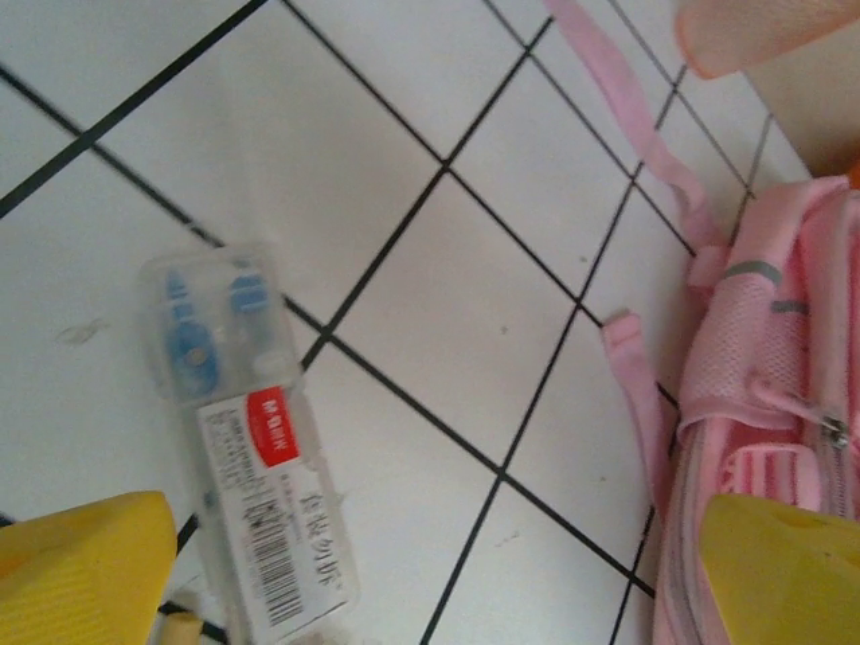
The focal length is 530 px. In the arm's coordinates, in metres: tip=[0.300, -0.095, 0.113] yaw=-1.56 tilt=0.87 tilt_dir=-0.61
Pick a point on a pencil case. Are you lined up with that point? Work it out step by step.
Pencil case: pixel (245, 445)
Spot straight below the gripper: (275, 484)
Error right in the image: about -0.010 m
Error up in the image: about 0.011 m
Image right, in the arm's axes = (cos(yaw), sin(yaw)) = (cos(-1.56), sin(-1.56)) = (0.011, -1.000)
Image up, in the arm's axes = (-sin(yaw), cos(yaw)) = (1.000, 0.011)
Move = error right * image right + error up * image up = -0.010 * (0.011, -1.000) + 0.011 * (1.000, 0.011) = (0.011, 0.010) m
New position = tip + move = (0.300, -0.095) + (0.011, 0.010) = (0.311, -0.085) m
Length of the move = sqrt(0.011^2 + 0.010^2) = 0.015 m
Lined up (within 0.02 m)? 0.015 < 0.02, so yes
